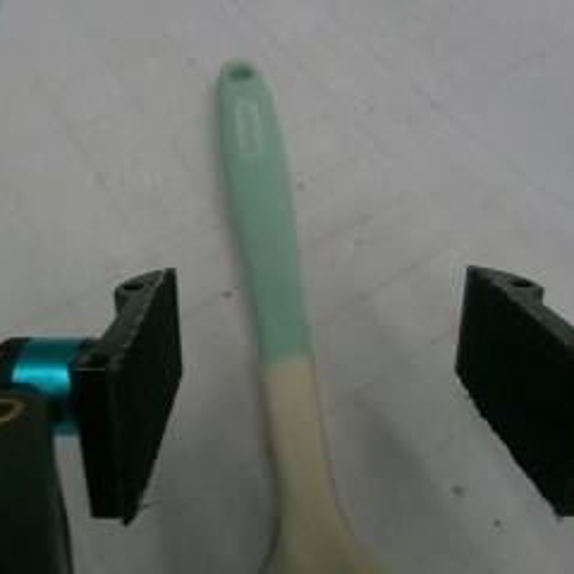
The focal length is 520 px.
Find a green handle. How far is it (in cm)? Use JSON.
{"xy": [247, 125], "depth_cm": 16.1}
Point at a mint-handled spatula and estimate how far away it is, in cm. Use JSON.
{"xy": [319, 548], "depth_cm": 10.3}
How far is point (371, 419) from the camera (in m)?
0.116
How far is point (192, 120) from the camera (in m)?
0.164
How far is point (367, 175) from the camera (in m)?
0.152
